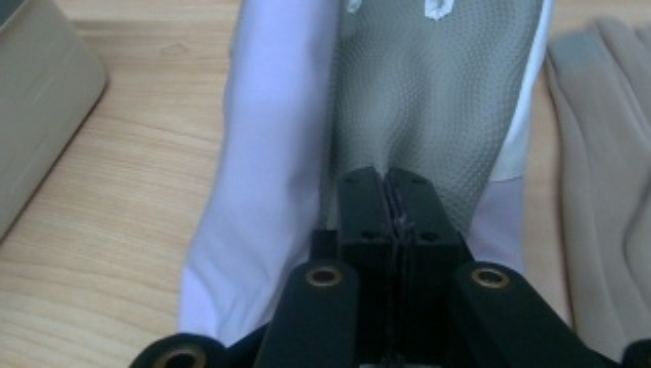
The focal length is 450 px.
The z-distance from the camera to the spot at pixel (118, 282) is 21.7 cm.
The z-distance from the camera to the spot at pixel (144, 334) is 19.9 cm.
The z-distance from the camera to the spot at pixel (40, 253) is 23.7 cm.
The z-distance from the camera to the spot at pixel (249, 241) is 12.2 cm.
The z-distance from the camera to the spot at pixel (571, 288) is 16.6 cm.
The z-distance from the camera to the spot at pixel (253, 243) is 12.1 cm.
